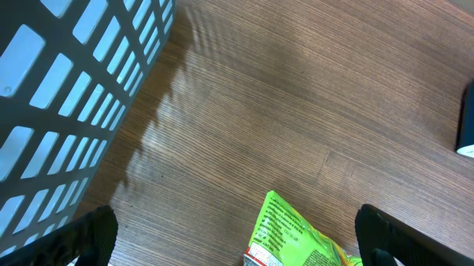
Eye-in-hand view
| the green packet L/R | Right. |
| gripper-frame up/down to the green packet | Down by 14 centimeters. |
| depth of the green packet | 25 centimeters. |
